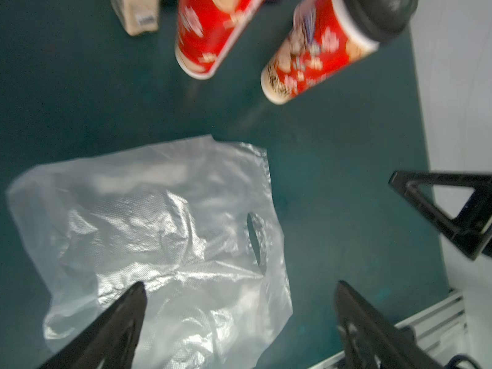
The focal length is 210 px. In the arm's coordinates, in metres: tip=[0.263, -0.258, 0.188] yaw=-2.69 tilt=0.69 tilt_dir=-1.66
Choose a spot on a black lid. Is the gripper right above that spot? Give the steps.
Black lid: at (380, 17)
Spot straight below the gripper: (181, 237)
Gap right in the image ~ 0.127 m
Gap up in the image ~ 0.182 m
Image right, in the arm's axes = (cos(yaw), sin(yaw)) = (cos(-2.69), sin(-2.69)) = (-0.900, -0.436)
Image up, in the arm's axes = (-sin(yaw), cos(yaw)) = (0.436, -0.900)
Move = gap right * image right + gap up * image up = 0.127 * (-0.900, -0.436) + 0.182 * (0.436, -0.900) = (-0.035, -0.219) m
Goal = tip + move = (0.263, -0.258) + (-0.035, -0.219) = (0.228, -0.477) m
Distance to move = sqrt((-0.035)**2 + (-0.219)**2) = 0.222 m
Lined up (within 0.02 m)? 0.222 >= 0.02, so no
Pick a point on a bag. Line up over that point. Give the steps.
Bag: at (121, 218)
Spot straight below the gripper: (181, 237)
Gap right in the image ~ -0.068 m
Gap up in the image ~ 0.025 m
Image right, in the arm's axes = (cos(yaw), sin(yaw)) = (cos(-2.69), sin(-2.69)) = (-0.900, -0.436)
Image up, in the arm's axes = (-sin(yaw), cos(yaw)) = (0.436, -0.900)
Move = gap right * image right + gap up * image up = -0.068 * (-0.900, -0.436) + 0.025 * (0.436, -0.900) = (0.072, 0.007) m
Goal = tip + move = (0.263, -0.258) + (0.072, 0.007) = (0.335, -0.251) m
Distance to move = sqrt(0.072**2 + 0.007**2) = 0.072 m
Lined up already (within 0.02 m)? 0.072 >= 0.02, so no
